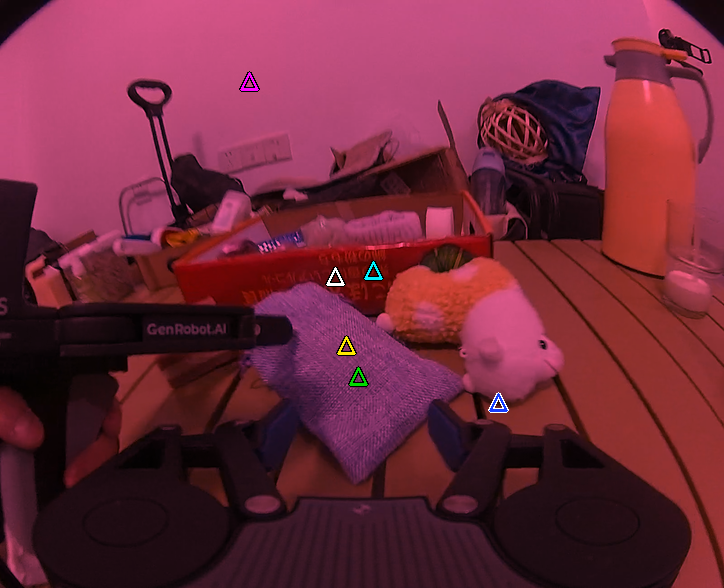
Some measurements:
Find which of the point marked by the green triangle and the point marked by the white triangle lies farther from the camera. The point marked by the white triangle.
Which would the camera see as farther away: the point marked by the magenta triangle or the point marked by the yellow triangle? The point marked by the magenta triangle.
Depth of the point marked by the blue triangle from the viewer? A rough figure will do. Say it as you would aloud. Nineteen centimetres.
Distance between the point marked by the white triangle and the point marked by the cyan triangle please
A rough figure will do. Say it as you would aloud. Four centimetres.
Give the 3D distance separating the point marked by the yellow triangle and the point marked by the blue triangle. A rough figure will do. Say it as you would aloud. Ten centimetres.
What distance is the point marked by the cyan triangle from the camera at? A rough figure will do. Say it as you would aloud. Twenty-eight centimetres.
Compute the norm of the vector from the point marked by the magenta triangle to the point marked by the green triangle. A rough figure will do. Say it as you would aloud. One hundred seven centimetres.
